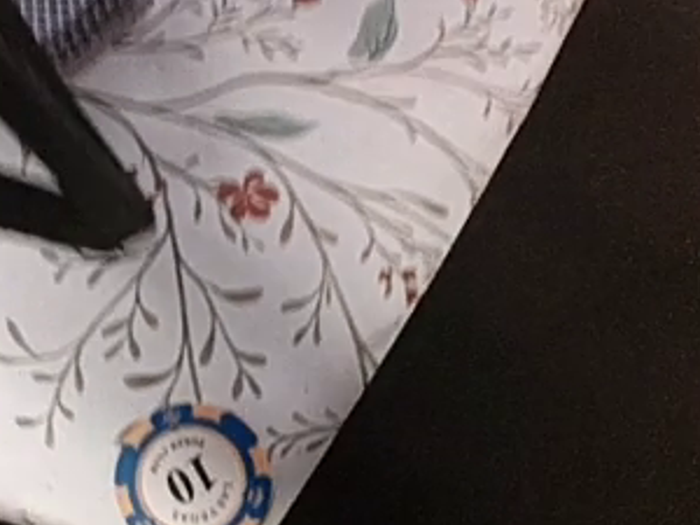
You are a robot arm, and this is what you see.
Estimate the camera's range to point <47, 183>. I need it in mm. Number only.
Answer: 146
Looking at this photo, what's the depth of point <260, 110>, in mm? Number only.
Answer: 220
does the camera sit more than 320 mm from point <50, 311>
Answer: no
Check whether the distance from the camera to point <178, 260> exceeds 100 mm.
Answer: yes
Please tell me the depth of point <101, 110> as seen from the camera. I need it in mm. Number only.
Answer: 221
If I'm looking through this camera, how far away is point <274, 220>, in mm? Number only.
Answer: 211
